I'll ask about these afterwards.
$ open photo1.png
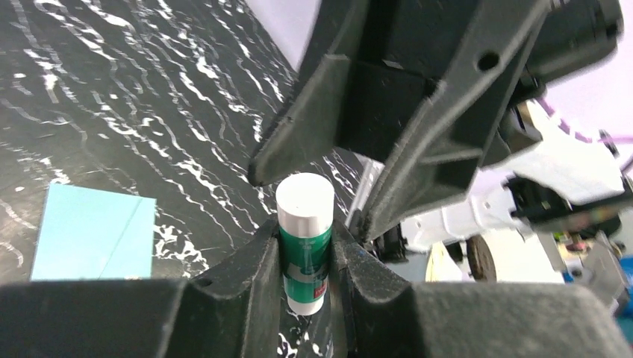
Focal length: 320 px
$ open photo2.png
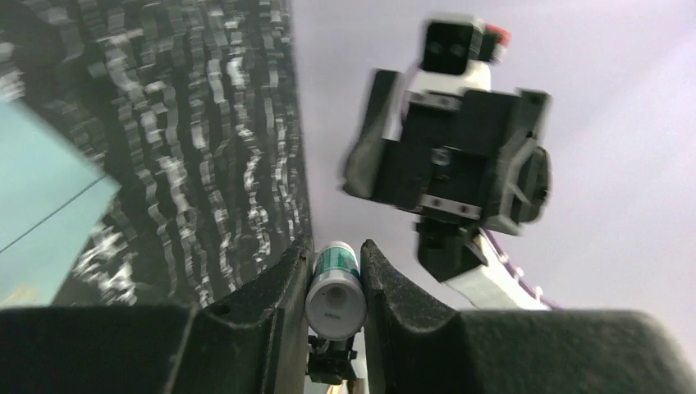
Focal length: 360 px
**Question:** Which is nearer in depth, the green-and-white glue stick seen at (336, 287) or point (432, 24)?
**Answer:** green-and-white glue stick seen at (336, 287)

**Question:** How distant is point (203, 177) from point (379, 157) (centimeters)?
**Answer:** 25.1

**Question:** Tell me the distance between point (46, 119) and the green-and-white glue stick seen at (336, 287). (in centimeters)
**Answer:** 25.7

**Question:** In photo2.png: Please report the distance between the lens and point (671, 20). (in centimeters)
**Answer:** 54.8

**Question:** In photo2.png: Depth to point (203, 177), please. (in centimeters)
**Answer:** 41.6

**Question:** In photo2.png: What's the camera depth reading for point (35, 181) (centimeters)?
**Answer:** 23.5

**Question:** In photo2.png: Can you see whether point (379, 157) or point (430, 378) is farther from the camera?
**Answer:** point (379, 157)

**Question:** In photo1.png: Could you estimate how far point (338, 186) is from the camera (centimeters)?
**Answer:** 74.3

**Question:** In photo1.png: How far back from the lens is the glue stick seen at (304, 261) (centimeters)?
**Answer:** 11.5

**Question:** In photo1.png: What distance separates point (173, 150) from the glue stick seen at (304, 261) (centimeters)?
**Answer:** 39.3

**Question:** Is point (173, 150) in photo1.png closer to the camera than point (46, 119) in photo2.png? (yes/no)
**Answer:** no

